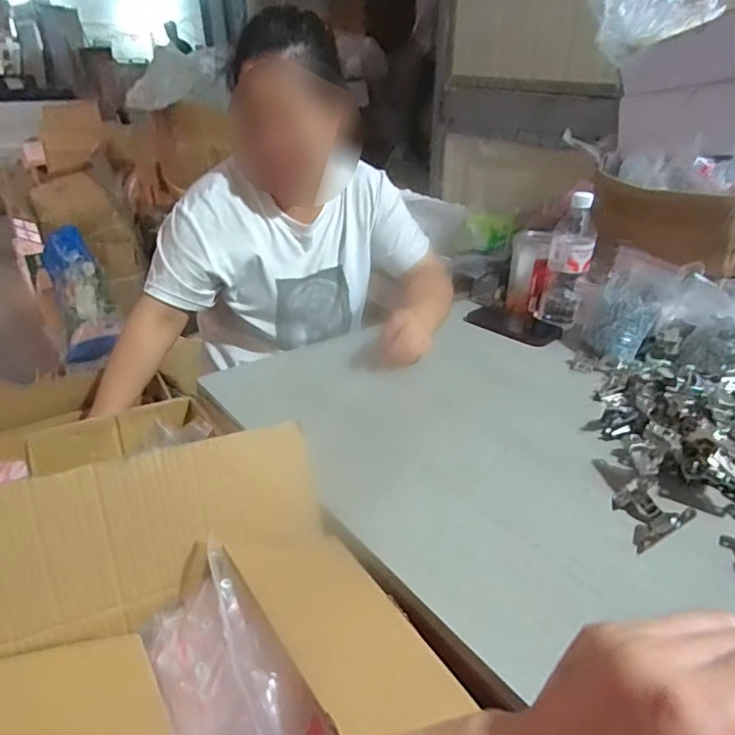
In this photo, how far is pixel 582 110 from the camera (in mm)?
1293

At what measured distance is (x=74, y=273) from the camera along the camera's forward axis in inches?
86.74

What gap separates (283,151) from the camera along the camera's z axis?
37.96 inches

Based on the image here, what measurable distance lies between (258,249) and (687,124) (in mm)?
719

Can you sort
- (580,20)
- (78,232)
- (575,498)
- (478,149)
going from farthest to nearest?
1. (78,232)
2. (478,149)
3. (580,20)
4. (575,498)

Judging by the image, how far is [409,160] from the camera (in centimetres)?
257.9

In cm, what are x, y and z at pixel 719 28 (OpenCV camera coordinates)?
(50.8, -47.9, 84.8)

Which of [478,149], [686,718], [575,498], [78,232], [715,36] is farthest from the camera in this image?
[78,232]

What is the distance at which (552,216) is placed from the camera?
1399mm

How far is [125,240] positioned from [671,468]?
229.4cm

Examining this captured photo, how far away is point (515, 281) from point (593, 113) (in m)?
0.495

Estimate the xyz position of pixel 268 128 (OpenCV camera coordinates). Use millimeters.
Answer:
(-152, -365, 932)

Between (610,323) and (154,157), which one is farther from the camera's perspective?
(154,157)

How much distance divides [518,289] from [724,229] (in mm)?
335

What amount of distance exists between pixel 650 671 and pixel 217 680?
1.122 feet

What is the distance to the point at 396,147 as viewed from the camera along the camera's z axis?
8.452 ft

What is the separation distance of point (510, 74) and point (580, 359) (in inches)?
34.34

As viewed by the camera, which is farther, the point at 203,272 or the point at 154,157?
the point at 154,157

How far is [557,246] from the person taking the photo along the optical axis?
952mm

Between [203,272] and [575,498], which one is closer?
[575,498]

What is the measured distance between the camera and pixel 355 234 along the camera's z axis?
3.542 feet

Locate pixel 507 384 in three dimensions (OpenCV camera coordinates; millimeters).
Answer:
(209, 31, 823)

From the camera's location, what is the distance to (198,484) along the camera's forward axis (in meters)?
0.493
